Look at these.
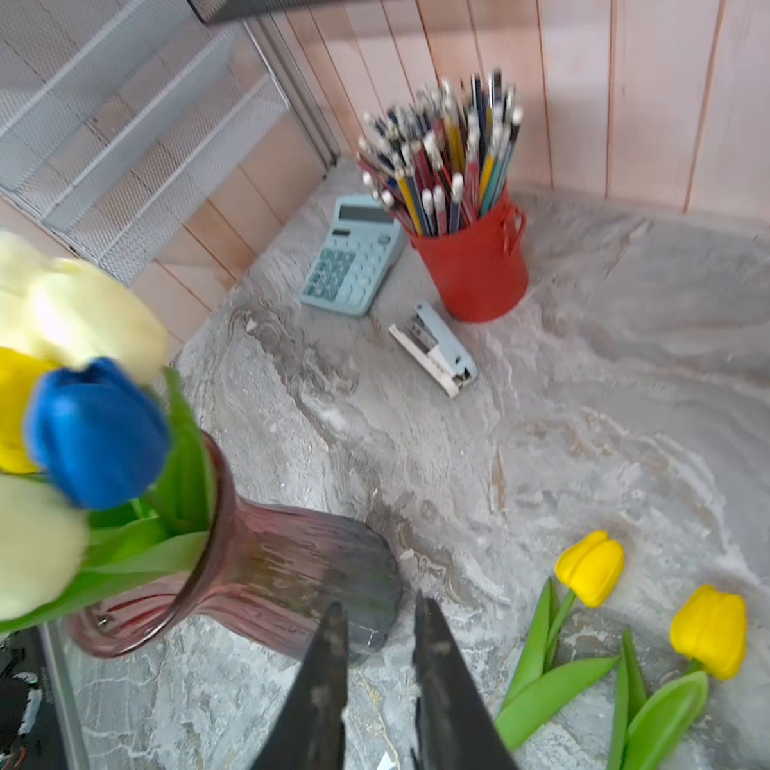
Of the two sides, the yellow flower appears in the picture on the right.
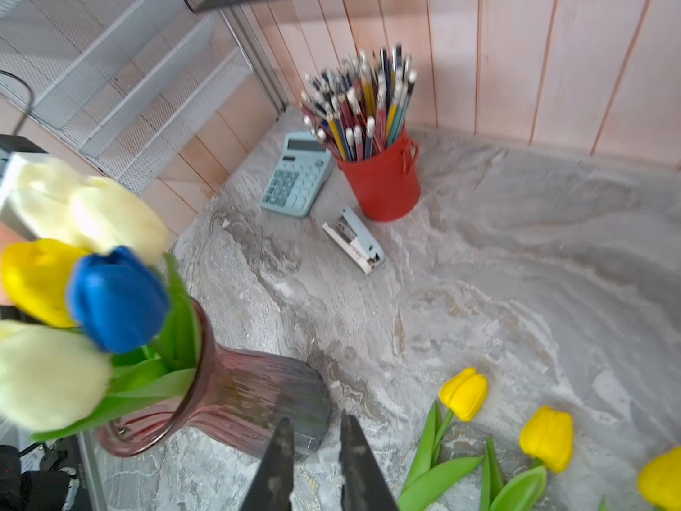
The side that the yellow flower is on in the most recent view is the right.
